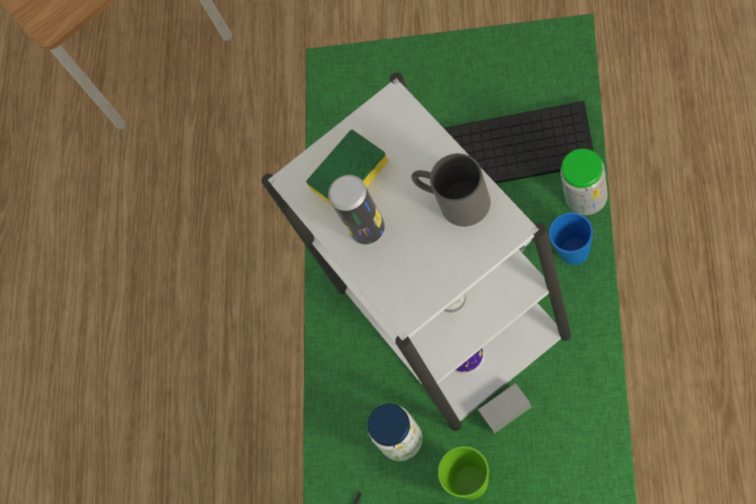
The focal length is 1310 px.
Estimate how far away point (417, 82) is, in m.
2.534
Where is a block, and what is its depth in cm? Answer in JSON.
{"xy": [505, 408], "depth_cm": 222.7}
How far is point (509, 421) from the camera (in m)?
2.247
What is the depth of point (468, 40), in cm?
254.4
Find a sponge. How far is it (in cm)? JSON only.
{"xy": [348, 161], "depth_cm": 191.4}
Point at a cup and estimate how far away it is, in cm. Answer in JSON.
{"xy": [572, 237], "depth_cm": 234.3}
